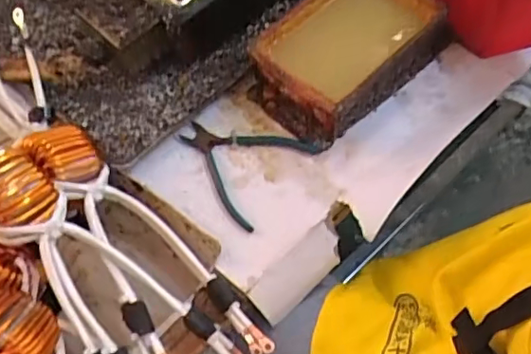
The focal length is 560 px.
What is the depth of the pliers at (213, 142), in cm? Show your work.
Edge pixels: (179, 135), (327, 147)
Actual size across the view ≈ 16.4 cm
Apparent size = √((327 − 179)² + (147 − 135)²) = 148 px
Distance = focal length × actual size ÷ apparent size = 560 × 16.4 ÷ 148 = 62.1 cm
